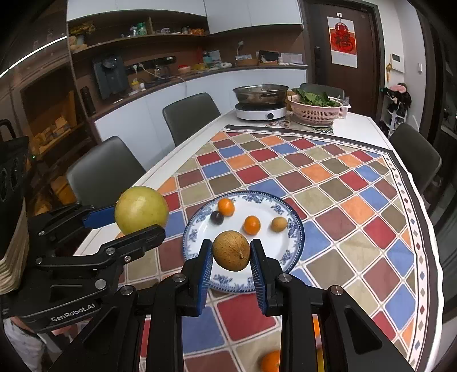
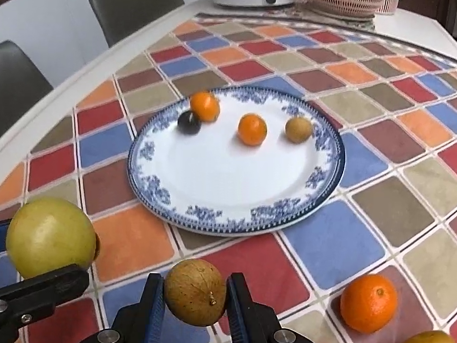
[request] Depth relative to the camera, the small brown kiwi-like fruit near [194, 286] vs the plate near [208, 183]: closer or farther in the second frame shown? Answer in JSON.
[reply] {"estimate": "closer"}
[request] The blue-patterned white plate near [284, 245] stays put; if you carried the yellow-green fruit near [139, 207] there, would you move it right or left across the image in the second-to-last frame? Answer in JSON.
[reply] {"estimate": "right"}
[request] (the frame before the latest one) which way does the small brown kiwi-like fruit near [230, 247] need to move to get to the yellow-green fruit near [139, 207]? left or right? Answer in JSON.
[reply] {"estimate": "left"}
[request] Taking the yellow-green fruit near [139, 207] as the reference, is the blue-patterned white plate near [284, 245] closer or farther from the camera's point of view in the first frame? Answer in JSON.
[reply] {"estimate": "farther"}
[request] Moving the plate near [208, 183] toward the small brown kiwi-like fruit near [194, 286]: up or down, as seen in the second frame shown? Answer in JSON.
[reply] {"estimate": "down"}
